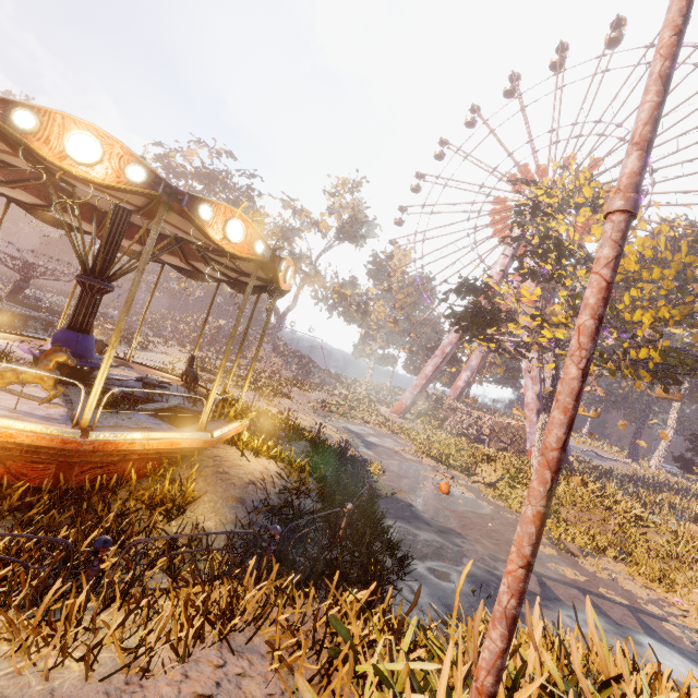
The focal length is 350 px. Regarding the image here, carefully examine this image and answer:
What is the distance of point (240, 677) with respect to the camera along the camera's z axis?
9.77 feet

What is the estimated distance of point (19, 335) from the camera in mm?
9664

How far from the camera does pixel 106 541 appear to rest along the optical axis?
340cm

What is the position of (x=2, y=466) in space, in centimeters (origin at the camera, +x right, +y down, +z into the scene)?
(-449, 152, 453)

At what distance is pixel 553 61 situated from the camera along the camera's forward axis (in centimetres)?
4197

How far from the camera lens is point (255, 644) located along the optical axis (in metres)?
3.49

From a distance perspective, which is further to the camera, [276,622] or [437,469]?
[437,469]

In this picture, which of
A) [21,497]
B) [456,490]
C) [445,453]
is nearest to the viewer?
[21,497]

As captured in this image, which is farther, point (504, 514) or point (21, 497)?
point (504, 514)

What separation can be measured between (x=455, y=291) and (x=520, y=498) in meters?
13.1

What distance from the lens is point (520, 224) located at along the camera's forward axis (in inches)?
902

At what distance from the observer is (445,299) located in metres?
22.1

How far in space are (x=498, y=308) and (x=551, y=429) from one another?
2302cm

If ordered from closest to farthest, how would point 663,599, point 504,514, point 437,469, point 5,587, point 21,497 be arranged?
point 5,587 < point 21,497 < point 663,599 < point 504,514 < point 437,469

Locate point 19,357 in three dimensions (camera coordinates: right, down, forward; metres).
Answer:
(-7.52, 0.19, 7.95)

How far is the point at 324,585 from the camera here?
4992 mm

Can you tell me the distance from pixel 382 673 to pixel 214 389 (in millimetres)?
4967

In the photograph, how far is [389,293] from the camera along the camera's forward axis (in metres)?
78.6

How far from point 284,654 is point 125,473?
12.2 feet

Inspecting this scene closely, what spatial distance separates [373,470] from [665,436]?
40.5ft

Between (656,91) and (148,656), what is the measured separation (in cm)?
566

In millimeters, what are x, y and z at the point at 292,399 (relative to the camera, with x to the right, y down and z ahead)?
(-3973, 3587, 24688)
